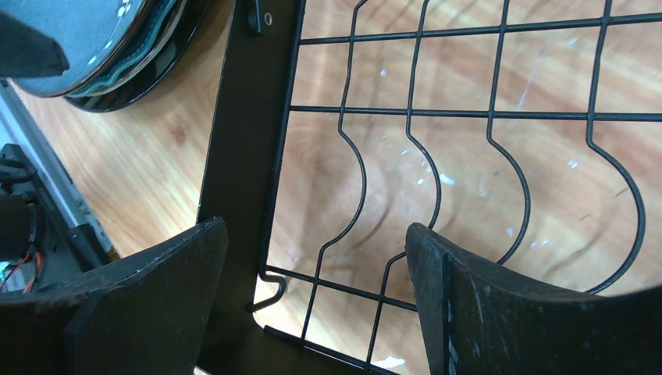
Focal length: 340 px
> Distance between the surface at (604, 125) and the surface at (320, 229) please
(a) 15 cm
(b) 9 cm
(a)
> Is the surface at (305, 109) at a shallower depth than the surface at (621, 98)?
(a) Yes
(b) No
(b)
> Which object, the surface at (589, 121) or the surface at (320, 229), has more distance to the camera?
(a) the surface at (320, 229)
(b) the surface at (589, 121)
(a)
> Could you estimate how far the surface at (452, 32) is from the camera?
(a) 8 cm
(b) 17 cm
(b)
